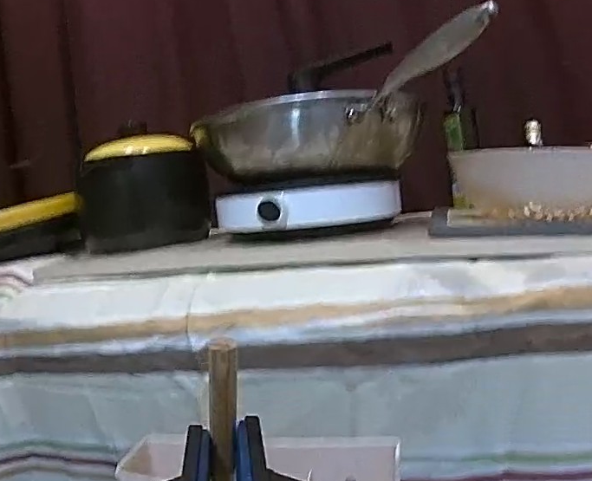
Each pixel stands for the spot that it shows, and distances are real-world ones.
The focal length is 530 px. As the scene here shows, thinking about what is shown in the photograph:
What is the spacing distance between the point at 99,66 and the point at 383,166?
739 mm

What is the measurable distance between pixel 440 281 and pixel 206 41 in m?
0.785

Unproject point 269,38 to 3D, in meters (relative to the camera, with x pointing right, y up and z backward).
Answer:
(-0.042, 0.408, -1.018)

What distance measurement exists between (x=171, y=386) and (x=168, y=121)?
2.325ft

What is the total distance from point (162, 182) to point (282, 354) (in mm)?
361

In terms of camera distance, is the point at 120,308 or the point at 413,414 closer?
the point at 413,414

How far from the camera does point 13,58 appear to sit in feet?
3.597

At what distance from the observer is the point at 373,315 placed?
478mm

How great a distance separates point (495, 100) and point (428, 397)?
65.1 centimetres

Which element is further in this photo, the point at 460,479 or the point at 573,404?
the point at 460,479

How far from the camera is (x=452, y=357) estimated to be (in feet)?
1.482

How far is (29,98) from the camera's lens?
3.661 feet

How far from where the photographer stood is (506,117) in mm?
907

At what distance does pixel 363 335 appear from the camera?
1.558 feet

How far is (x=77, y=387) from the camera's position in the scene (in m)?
0.581

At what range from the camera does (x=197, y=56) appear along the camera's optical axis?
3.481ft

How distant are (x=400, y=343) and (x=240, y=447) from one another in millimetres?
378

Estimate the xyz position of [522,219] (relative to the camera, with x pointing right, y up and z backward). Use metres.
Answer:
(0.239, 0.027, -0.525)

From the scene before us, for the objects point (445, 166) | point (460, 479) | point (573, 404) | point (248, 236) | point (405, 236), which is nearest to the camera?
point (573, 404)

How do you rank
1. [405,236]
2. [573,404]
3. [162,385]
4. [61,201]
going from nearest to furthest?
[573,404], [162,385], [405,236], [61,201]

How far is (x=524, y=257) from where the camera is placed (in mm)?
484

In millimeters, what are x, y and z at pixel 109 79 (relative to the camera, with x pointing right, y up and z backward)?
(-395, 364, -1079)

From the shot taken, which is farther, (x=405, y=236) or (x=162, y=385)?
(x=405, y=236)
